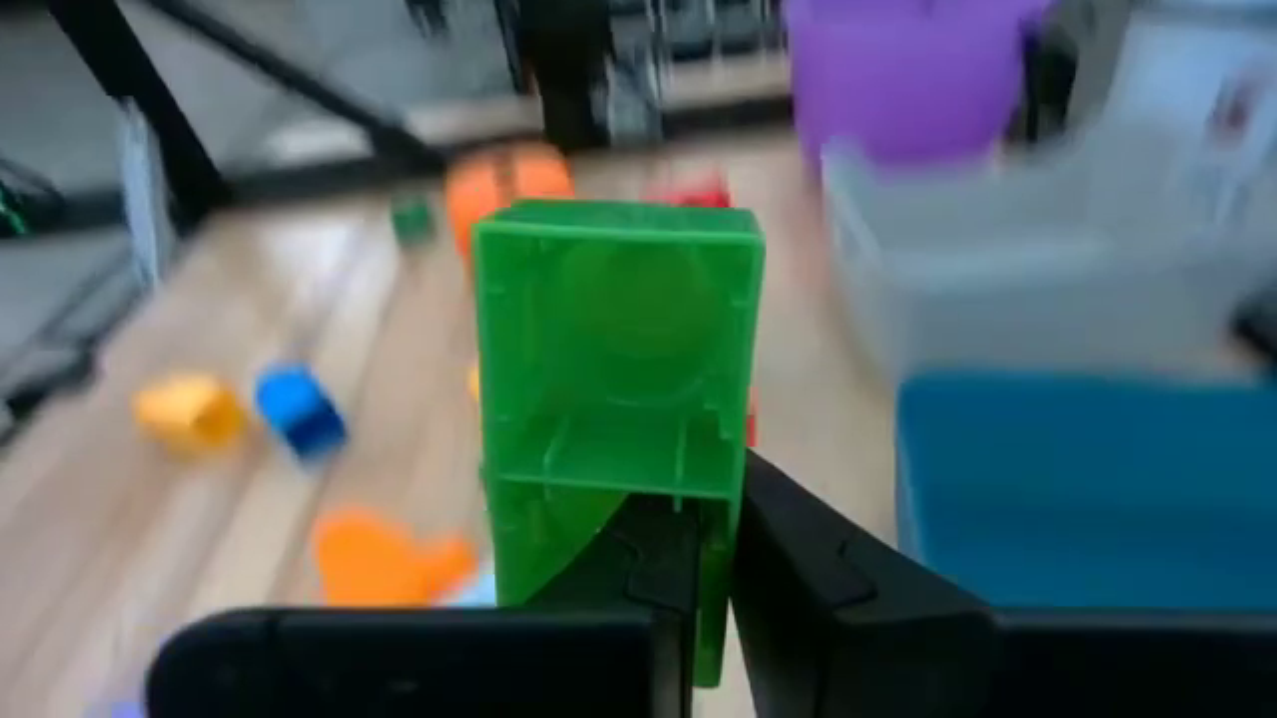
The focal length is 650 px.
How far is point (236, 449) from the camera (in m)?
0.378
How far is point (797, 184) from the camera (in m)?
0.516
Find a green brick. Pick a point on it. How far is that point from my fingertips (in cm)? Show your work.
Where the fingertips would meet: at (704, 473), depth ~ 10.9 cm
Green brick: at (619, 282), depth ~ 8.1 cm
Forward = object depth - fingertip depth = 8.1 - 10.9 = -2.8 cm
Right of the fingertips ~ -1.3 cm
Down from the fingertips ~ -2.9 cm
Straight-line distance = sqrt(forward**2 + right**2 + down**2) = sqrt((-2.8)**2 + (-1.3)**2 + (-2.9)**2) = 4.2 cm
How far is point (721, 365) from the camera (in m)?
0.082
